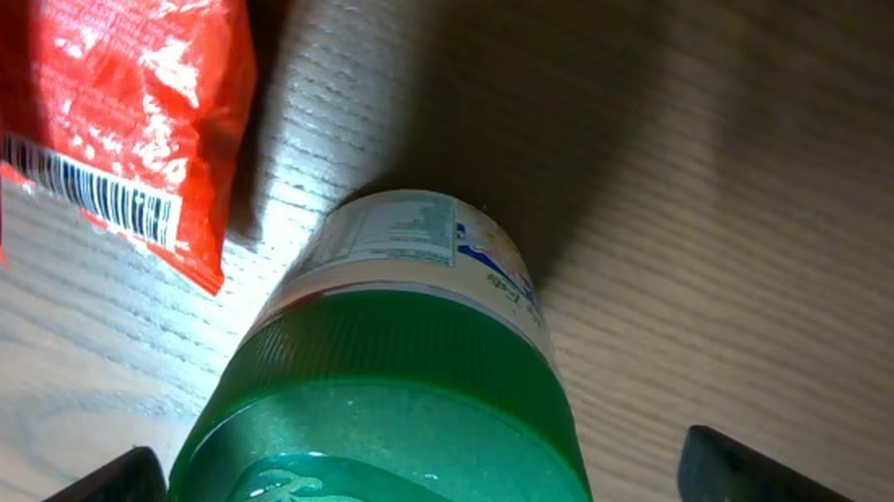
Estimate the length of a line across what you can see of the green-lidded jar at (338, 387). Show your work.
True size ≈ 5.4 cm
Edges: (218, 387), (561, 387)
Size in the image = 561 - 218 = 343 px
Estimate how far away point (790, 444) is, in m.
0.169
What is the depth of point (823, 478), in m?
0.175
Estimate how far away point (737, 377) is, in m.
0.159
